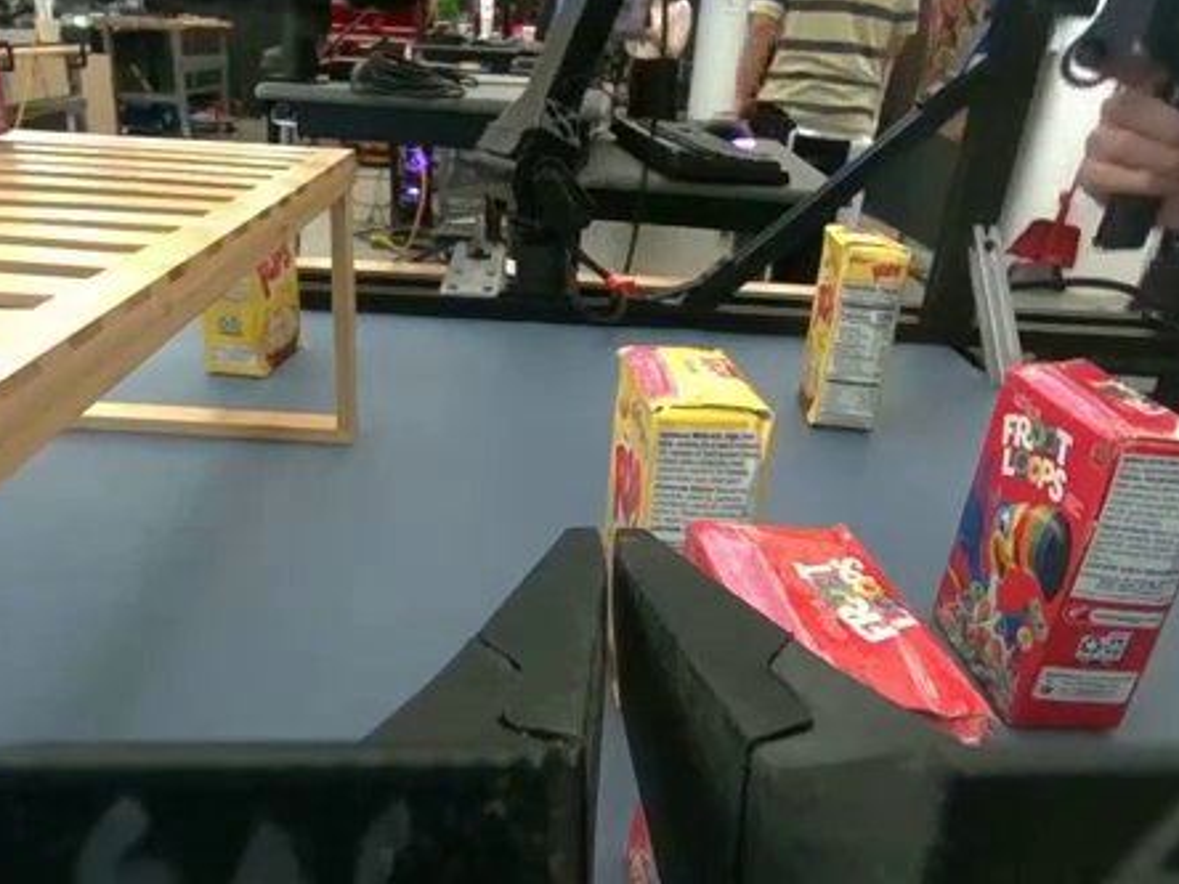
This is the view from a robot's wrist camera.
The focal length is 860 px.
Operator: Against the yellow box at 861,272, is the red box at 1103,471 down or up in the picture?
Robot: down
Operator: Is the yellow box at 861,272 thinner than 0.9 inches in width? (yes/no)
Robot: no
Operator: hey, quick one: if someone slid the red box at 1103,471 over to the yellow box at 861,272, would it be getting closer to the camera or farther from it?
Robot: farther
